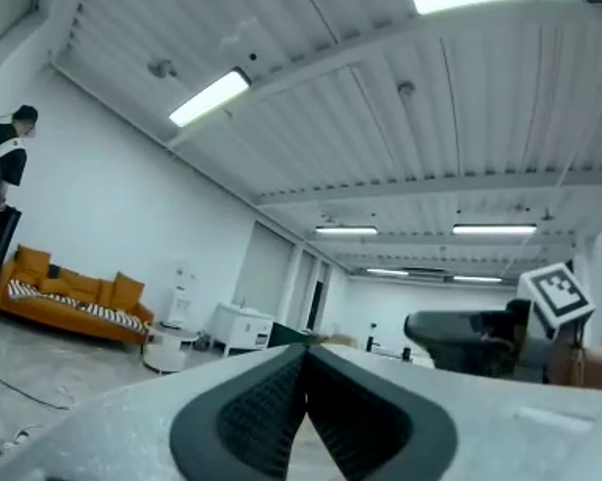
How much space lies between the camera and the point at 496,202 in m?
2.697

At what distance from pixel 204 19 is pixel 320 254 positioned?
18.520 feet

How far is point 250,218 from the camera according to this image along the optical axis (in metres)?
4.538

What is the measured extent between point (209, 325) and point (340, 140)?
3.480 meters

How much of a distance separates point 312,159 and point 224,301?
284.3 centimetres

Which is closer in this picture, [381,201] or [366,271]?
[381,201]

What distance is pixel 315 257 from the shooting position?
6390mm

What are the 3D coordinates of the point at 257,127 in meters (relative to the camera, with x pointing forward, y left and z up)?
(2.567, 0.507, 1.316)

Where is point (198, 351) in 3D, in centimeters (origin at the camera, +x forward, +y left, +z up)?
(330.6, 156.5, -171.6)

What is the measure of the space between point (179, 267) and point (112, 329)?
140.3cm

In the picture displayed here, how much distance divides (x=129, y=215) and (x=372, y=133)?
315.6 centimetres

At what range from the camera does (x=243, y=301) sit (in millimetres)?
4392

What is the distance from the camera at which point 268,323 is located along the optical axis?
433.8 cm

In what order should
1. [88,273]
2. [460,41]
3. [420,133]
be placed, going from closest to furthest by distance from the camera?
[460,41] < [420,133] < [88,273]

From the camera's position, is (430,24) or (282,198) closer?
(430,24)

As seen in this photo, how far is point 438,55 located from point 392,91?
489 mm

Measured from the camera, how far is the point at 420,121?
1.921 meters

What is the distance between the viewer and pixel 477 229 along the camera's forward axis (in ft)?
9.434

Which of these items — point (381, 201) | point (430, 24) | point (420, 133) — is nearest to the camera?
point (430, 24)

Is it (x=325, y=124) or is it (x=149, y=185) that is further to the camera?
(x=149, y=185)

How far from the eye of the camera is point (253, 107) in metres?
2.269

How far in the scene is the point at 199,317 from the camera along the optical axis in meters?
3.620

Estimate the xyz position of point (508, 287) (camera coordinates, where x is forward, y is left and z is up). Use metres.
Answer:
(4.949, -5.393, -1.297)
